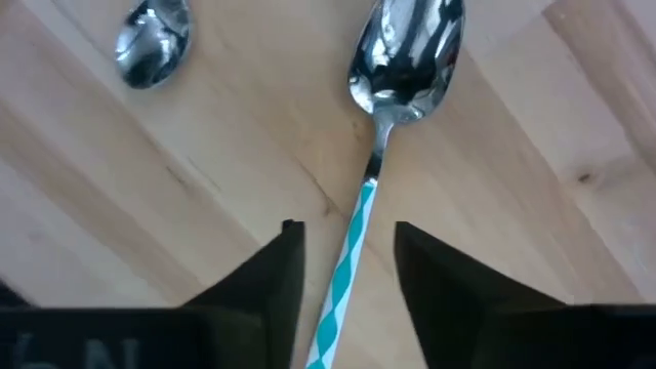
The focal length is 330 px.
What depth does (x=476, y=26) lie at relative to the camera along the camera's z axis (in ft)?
0.447

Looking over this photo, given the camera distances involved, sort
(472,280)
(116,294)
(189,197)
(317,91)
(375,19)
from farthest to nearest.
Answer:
(116,294) > (189,197) > (317,91) > (375,19) > (472,280)

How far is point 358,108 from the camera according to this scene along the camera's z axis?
0.151 m

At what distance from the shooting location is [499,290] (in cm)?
6.3

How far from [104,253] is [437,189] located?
0.185 m

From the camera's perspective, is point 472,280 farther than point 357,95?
No

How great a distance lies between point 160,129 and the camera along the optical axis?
0.532ft

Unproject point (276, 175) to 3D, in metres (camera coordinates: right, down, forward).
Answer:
(-0.024, -0.004, 0.164)

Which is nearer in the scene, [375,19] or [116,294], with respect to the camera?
[375,19]

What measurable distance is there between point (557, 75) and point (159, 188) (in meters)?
0.192

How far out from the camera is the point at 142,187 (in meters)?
0.173

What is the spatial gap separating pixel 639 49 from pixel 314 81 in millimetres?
133

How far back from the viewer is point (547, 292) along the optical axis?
0.557 feet

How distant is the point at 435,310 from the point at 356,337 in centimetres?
12.7

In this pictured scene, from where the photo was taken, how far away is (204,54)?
0.150m

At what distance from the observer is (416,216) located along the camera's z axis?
0.164m

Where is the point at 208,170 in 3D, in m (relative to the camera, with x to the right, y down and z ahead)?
(-0.059, -0.006, 0.167)
